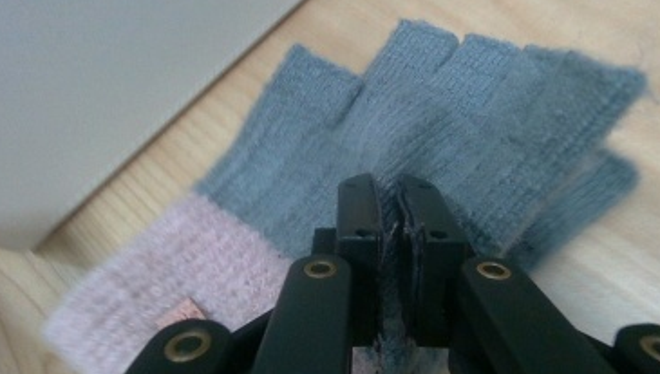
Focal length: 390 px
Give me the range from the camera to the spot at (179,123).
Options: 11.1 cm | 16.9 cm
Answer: 16.9 cm
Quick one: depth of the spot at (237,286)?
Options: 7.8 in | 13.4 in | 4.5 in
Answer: 4.5 in
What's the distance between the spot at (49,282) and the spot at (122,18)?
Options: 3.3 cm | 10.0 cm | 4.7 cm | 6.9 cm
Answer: 10.0 cm
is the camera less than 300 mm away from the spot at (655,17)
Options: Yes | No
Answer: Yes
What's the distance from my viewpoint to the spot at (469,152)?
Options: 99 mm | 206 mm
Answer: 99 mm
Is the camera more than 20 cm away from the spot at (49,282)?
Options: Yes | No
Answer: No
